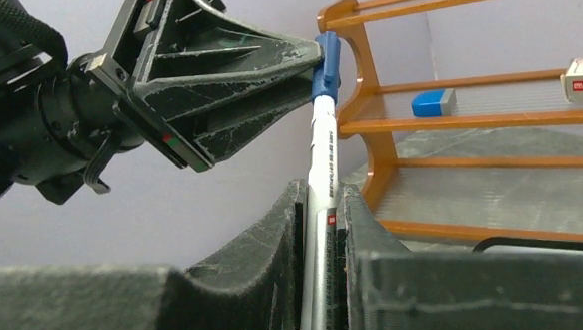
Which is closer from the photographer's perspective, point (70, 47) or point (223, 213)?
point (70, 47)

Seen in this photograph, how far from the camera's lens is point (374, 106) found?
637mm

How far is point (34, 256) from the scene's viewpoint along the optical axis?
61.1cm

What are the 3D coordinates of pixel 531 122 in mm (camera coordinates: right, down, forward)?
(262, -45, 445)

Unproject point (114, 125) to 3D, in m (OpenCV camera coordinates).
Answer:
(-0.093, -0.021, 0.241)

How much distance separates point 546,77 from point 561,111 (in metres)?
0.110

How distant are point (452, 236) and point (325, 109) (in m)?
0.429

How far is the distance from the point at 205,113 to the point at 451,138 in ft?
2.175

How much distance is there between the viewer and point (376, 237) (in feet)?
0.301

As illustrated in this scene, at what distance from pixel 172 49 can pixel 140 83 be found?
32mm

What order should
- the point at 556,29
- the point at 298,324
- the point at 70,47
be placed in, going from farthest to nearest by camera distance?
the point at 556,29
the point at 70,47
the point at 298,324

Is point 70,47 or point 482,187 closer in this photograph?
point 70,47

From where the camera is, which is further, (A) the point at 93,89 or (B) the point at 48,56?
(B) the point at 48,56

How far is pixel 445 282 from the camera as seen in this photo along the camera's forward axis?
0.109ft

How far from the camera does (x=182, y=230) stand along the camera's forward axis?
27.46 inches

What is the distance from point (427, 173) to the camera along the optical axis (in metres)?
0.708

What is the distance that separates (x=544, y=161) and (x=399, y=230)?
0.246m

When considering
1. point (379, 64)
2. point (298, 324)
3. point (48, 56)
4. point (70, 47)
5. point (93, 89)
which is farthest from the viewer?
point (379, 64)

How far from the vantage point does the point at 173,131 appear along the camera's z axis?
0.699 ft

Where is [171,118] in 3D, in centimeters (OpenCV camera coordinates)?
(-5.5, -2.2, 20.8)

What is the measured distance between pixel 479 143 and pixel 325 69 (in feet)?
2.095

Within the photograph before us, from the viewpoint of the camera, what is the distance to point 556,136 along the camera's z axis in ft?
2.208

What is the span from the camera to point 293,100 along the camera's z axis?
0.201 metres
